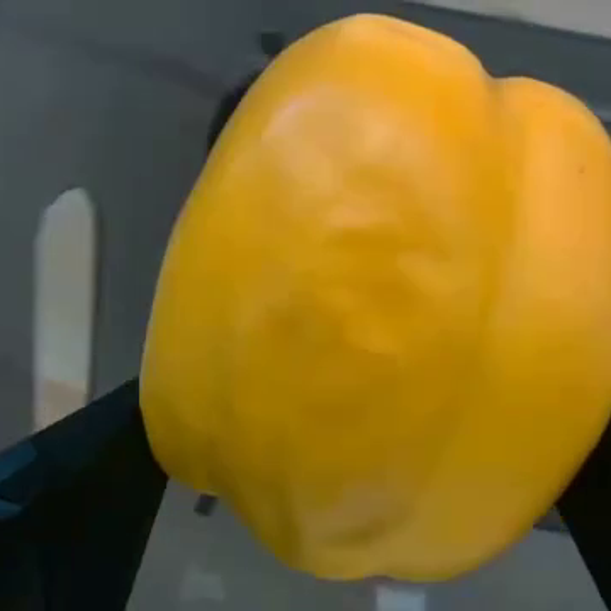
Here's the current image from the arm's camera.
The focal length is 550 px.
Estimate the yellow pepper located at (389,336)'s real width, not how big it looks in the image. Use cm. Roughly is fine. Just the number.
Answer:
7
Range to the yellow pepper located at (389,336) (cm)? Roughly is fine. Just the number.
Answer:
7
